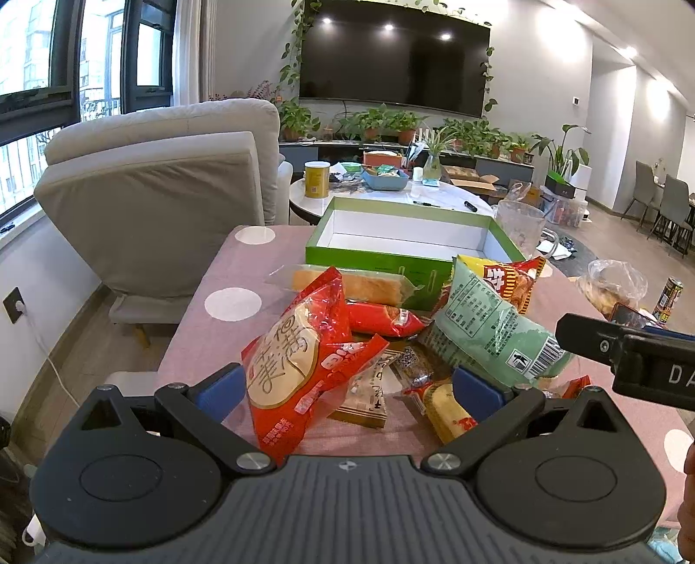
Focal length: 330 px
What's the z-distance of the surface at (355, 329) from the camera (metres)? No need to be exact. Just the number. 0.29
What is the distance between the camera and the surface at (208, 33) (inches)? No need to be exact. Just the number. 68
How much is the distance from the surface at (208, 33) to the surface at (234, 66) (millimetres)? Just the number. 386
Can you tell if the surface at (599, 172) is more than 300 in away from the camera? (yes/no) no
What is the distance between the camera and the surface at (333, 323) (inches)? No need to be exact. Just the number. 10
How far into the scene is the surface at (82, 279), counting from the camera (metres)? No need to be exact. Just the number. 1.04
